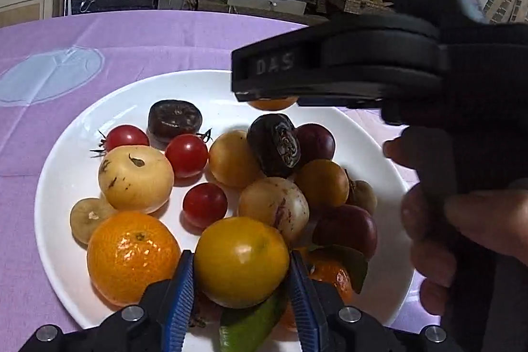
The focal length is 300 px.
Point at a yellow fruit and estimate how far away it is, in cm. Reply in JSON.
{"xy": [241, 255], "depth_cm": 10.5}
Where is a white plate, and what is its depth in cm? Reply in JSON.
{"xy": [68, 176], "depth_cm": 17.0}
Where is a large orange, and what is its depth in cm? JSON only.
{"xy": [132, 251], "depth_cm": 12.2}
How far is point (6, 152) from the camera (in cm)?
20.3
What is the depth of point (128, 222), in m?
0.129
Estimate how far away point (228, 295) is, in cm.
10.5
